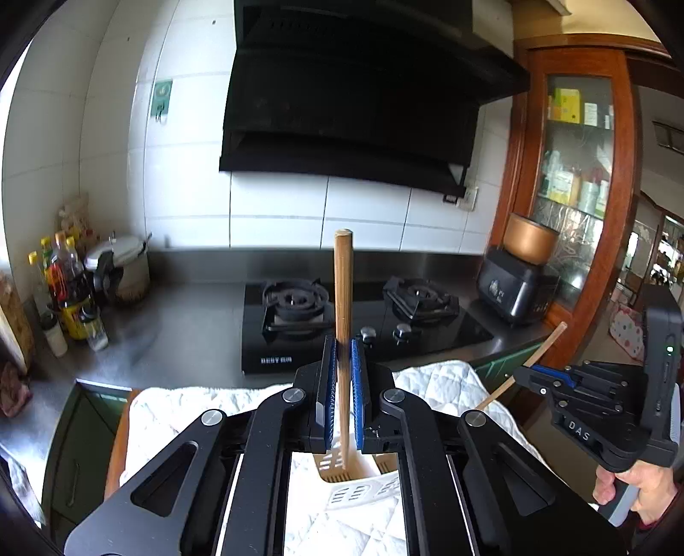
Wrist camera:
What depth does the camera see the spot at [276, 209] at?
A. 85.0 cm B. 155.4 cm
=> A
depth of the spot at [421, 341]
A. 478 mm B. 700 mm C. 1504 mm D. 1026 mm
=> B
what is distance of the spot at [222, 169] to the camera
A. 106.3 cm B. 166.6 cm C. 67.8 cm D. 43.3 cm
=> C
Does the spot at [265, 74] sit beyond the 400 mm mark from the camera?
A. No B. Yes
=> B
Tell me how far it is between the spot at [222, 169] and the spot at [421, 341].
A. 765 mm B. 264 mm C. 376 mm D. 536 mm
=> A
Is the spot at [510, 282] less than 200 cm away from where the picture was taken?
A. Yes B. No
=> A
